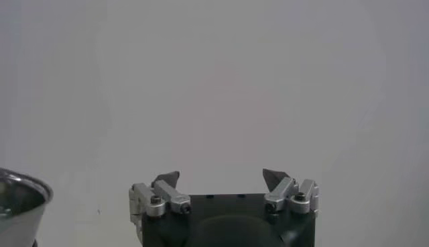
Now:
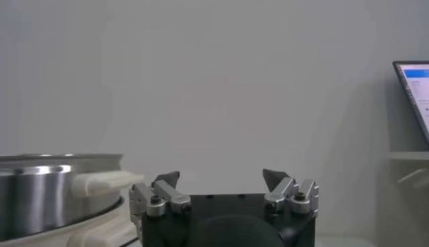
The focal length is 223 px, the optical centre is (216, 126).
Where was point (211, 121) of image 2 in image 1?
[211, 150]
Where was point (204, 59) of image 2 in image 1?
[215, 72]
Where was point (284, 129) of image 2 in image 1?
[304, 177]
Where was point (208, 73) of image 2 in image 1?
[217, 90]
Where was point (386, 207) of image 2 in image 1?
out of view
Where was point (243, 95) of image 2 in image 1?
[257, 124]
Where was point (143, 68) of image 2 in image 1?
[142, 75]
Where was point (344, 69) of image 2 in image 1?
[403, 108]
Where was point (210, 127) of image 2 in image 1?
[208, 158]
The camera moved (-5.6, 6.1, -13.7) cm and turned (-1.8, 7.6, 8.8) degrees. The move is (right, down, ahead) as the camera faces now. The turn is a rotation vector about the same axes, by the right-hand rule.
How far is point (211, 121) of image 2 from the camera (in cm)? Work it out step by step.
Match in image 1: (211, 150)
Lens distortion: small
Without the rotation = (211, 150) rotated by (1.8, -7.6, -8.8) degrees = (185, 146)
Shift in x = 185 - 211 = -26 px
Pixels from centre = 185 - 216 = -31 px
Depth = (focal length * move right - pixels from centre * move ahead) / shift = (223 * (-5.6) - (-31) * (-13.7)) / (-26) = (-1248.8 - 424.7) / (-26) = -1673.5 / (-26) = 64.4 cm
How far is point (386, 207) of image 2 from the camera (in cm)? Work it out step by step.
Match in image 1: out of view, so can't triangulate
Estimated depth ~ 63.3 cm
